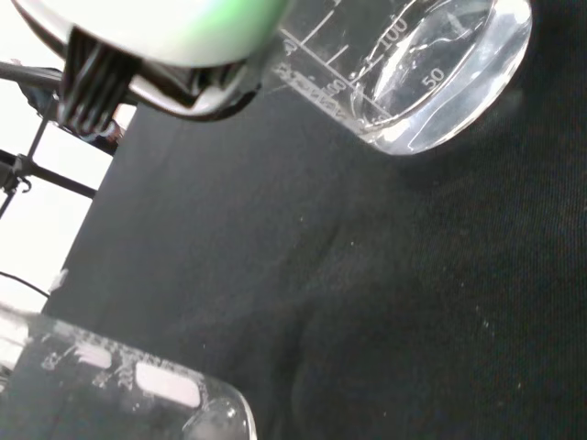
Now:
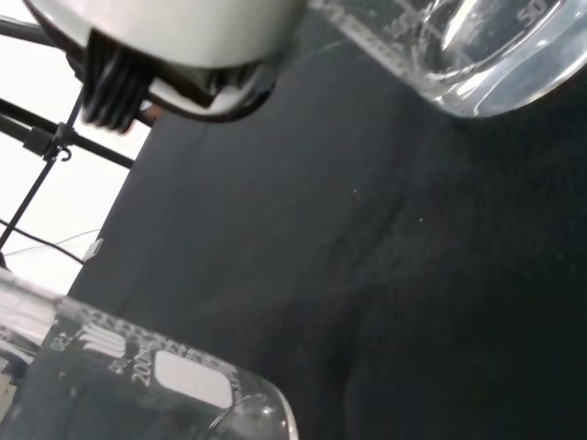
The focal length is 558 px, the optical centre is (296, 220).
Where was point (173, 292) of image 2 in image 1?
[142, 315]
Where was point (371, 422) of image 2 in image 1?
[315, 409]
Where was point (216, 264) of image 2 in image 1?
[182, 287]
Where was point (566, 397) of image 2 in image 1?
[450, 374]
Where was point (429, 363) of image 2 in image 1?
[358, 358]
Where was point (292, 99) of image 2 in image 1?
[245, 135]
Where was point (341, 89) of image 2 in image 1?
[287, 127]
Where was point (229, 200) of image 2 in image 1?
[191, 227]
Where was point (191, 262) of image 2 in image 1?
[158, 286]
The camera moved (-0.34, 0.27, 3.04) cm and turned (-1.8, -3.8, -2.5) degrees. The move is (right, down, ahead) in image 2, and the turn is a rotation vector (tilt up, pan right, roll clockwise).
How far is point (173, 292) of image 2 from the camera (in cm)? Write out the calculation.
Match in image 1: (142, 315)
Lens distortion: small
Corrected for the turn = (142, 315) rotated by (1.8, 3.8, 2.5) degrees = (178, 290)
Disparity in x = 178 - 173 = 5 px, too small to triangulate
Depth by eye ≈ 28.7 cm
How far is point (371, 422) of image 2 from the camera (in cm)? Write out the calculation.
Match in image 1: (315, 409)
Lens distortion: small
Corrected for the turn = (315, 409) rotated by (1.8, 3.8, 2.5) degrees = (344, 392)
Disparity in y = 392 - 422 = -30 px
Pixels from centre = 392 - 220 = 172 px
Depth = (focal length × move down - pixels from centre × move ahead) / disparity = (558 × 0.27 - 172 × 3.04) / (-30) = (150.66 - 522.88) / (-30) = -372.22 / (-30) = 12.4 cm
